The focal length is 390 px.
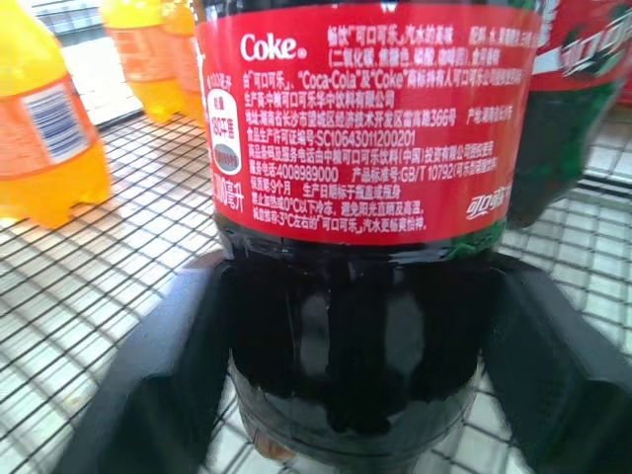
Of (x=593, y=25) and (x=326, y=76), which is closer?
(x=326, y=76)

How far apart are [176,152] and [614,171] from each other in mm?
268

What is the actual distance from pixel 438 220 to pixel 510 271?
0.026 meters

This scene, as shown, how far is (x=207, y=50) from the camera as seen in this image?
6.4 centimetres

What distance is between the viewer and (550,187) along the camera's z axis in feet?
0.574

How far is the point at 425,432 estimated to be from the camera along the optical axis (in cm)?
8.0

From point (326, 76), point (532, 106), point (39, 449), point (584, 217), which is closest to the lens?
point (326, 76)

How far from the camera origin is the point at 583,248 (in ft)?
0.579

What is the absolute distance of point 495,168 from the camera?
64 mm

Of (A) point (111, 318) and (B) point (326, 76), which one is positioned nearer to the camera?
(B) point (326, 76)

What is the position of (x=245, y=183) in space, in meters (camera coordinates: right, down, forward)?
(-0.011, -0.009, 0.065)

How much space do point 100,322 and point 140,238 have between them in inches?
2.11

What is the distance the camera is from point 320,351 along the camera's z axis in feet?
0.232

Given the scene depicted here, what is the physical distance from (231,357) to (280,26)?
6.6 cm

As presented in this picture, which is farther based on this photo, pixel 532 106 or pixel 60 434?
pixel 532 106

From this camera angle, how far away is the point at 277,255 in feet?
0.218

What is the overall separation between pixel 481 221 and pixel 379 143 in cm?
2.4

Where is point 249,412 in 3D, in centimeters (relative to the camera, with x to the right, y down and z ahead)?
(-1.5, 4.1, 9.1)

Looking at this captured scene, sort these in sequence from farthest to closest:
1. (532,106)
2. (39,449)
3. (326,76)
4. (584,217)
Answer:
(584,217)
(532,106)
(39,449)
(326,76)

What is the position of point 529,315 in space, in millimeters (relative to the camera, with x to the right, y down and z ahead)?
(37, 14, 67)

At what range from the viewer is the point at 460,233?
64mm

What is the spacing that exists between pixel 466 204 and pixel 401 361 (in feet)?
0.100

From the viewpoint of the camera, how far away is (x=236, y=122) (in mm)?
63
